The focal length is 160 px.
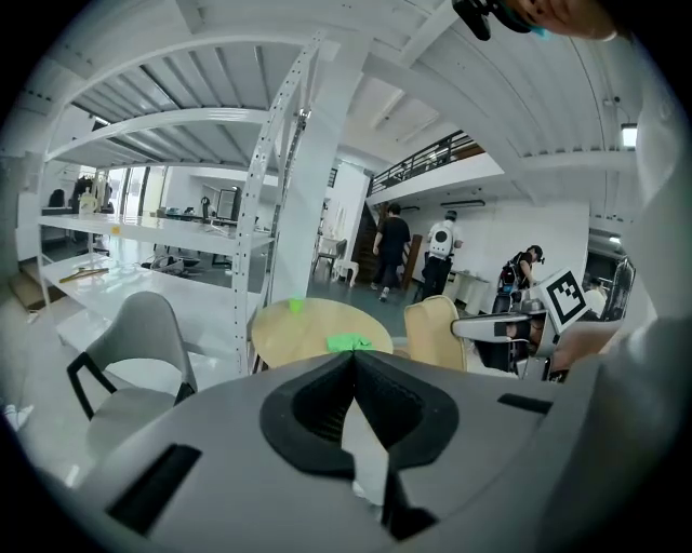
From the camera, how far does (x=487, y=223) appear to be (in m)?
2.79

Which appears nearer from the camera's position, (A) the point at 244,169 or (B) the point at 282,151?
(B) the point at 282,151

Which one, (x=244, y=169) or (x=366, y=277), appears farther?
(x=366, y=277)

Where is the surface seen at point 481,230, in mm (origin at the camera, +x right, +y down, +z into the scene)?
(2945, -952, 2920)

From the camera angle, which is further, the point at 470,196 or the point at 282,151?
the point at 470,196

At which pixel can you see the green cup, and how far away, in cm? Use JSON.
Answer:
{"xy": [293, 308], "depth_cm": 74.6}

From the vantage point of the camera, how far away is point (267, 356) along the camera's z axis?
1.469ft

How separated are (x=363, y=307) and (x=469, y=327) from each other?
6.721 ft

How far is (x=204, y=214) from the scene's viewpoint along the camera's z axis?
7.978 feet

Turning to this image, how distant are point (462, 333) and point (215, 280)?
2.46m

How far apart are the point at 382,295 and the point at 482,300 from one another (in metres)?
2.20

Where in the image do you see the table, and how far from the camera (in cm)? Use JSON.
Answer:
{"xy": [298, 335], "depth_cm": 59.2}

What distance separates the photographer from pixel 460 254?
3.40 m

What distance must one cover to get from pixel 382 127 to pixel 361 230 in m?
5.18

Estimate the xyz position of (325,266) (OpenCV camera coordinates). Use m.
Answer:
(-0.540, -0.195, 4.112)

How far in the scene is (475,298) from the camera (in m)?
2.72

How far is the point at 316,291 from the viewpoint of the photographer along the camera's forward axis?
2402mm

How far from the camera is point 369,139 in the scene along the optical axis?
502.0cm

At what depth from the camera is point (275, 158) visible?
2.253ft
